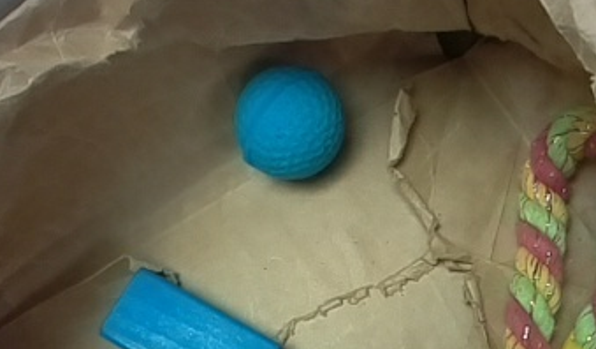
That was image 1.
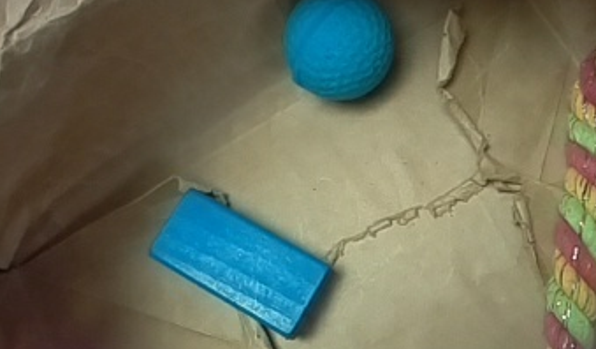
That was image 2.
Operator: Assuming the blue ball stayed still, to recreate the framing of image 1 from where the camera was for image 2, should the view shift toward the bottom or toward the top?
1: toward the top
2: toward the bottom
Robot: 1
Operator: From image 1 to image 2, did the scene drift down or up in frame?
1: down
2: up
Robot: 2
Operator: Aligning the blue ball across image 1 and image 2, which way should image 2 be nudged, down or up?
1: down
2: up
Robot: 1
